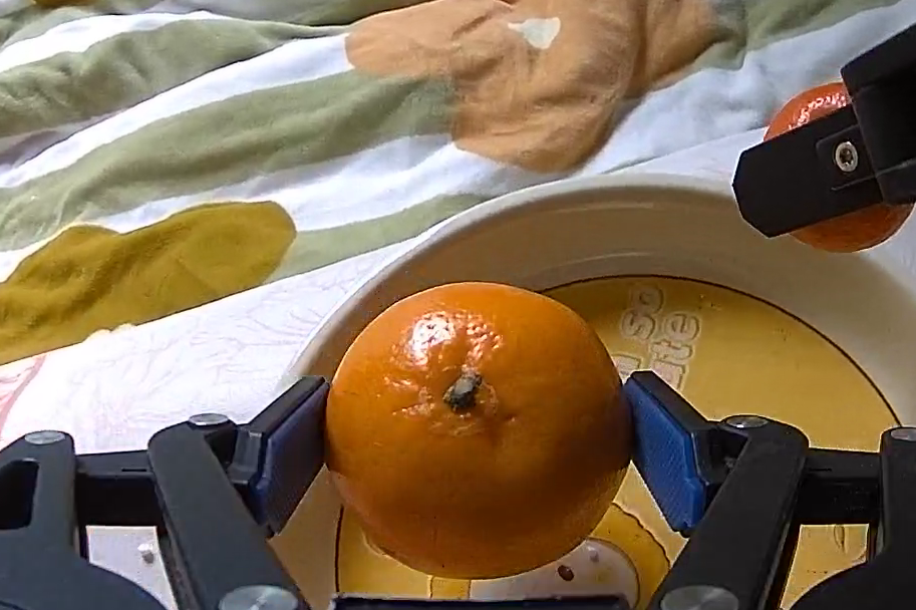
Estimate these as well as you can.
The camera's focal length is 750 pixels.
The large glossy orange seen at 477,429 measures 5.4 cm across.
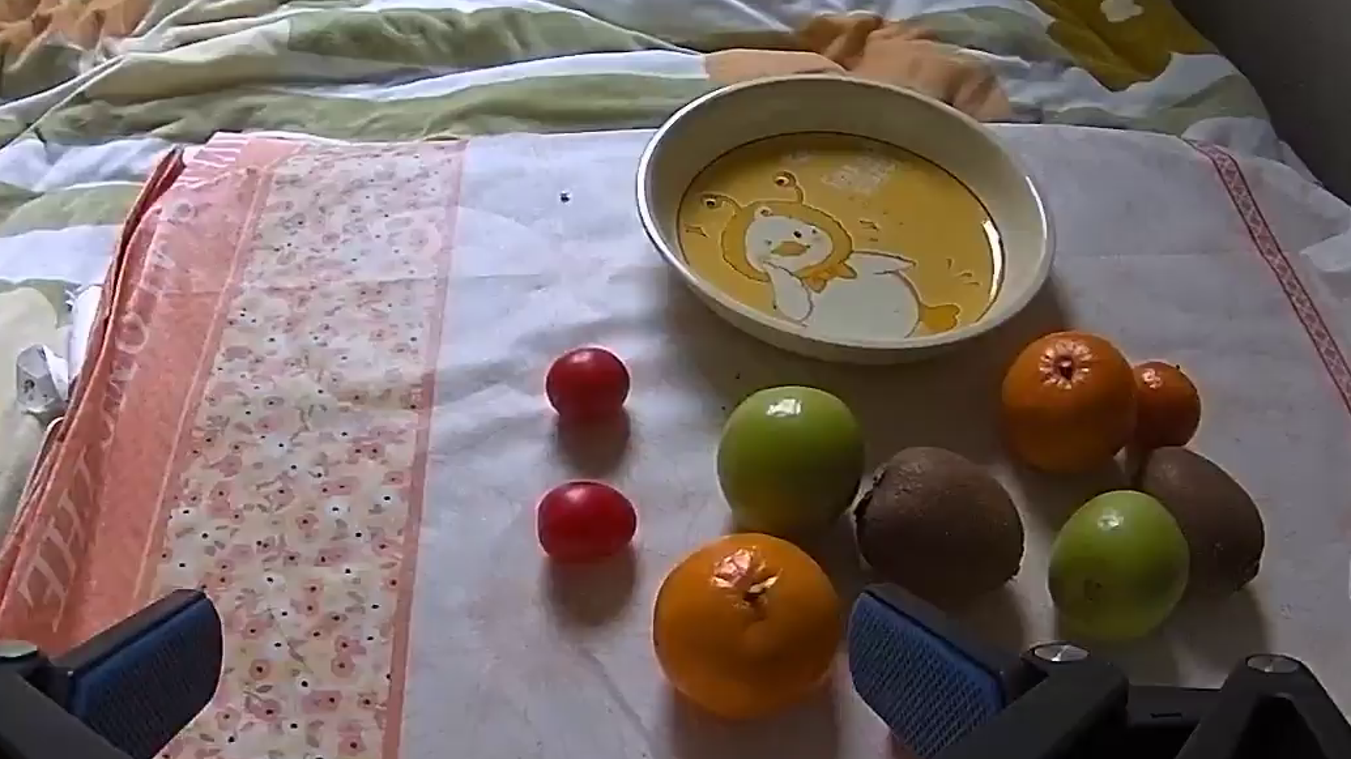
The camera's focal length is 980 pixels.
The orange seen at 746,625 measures 6.2 cm across.
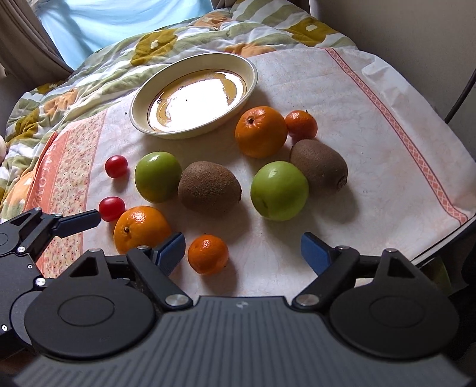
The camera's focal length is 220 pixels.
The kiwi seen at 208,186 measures 6.3 cm across.
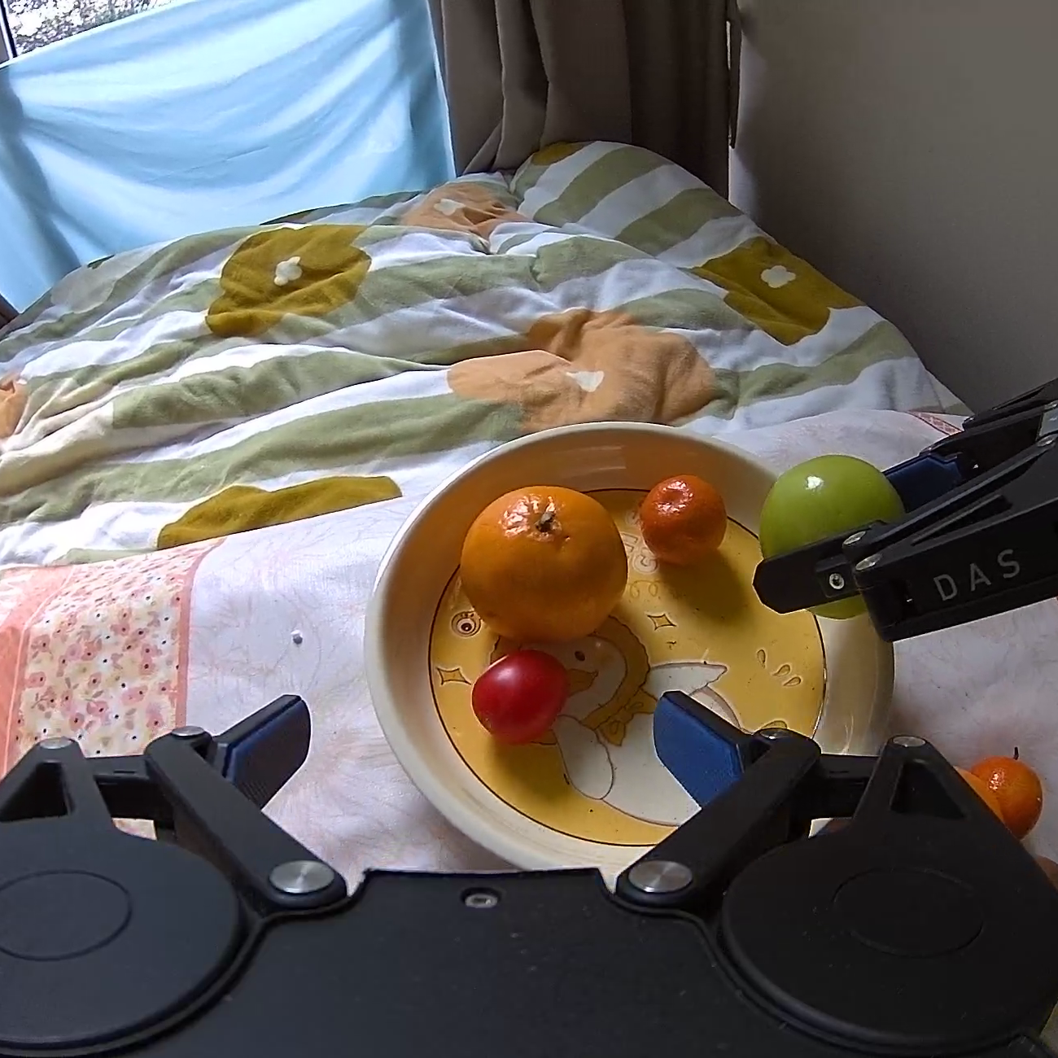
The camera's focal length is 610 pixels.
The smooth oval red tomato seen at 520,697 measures 3.6 cm across.
